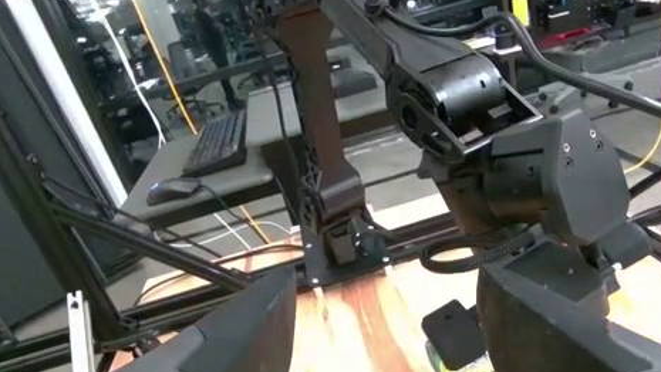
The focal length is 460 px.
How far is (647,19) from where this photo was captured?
2.120 m

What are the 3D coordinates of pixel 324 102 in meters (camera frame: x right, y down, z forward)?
(-0.006, -0.102, 0.571)

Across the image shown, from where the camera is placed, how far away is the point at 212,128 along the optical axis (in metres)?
1.419

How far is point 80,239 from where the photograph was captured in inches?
24.58

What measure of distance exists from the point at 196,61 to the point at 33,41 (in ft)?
3.406

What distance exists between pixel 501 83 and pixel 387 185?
2583 mm

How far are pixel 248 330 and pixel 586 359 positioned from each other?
0.050 metres

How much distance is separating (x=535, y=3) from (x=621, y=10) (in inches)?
15.08

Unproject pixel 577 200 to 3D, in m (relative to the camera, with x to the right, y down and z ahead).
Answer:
(0.152, 0.009, 0.277)

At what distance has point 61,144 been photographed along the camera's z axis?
3028 mm

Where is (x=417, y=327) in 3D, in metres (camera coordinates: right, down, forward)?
(0.106, 0.172, 0.550)

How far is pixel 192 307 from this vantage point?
698mm

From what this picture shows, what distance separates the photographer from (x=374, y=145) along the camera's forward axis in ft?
12.103

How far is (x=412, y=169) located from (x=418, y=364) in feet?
8.541

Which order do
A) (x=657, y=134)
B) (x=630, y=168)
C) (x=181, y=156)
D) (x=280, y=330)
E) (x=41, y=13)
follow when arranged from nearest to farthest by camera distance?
(x=280, y=330) < (x=181, y=156) < (x=630, y=168) < (x=657, y=134) < (x=41, y=13)

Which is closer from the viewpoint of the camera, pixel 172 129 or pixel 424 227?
pixel 424 227

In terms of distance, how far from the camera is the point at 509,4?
261.7 centimetres

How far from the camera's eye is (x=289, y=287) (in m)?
0.093

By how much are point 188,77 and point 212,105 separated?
0.894 feet

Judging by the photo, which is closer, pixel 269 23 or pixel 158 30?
pixel 269 23

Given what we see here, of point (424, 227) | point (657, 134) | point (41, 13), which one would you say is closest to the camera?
point (424, 227)

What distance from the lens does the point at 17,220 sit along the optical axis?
2642 mm

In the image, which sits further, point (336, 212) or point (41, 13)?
point (41, 13)
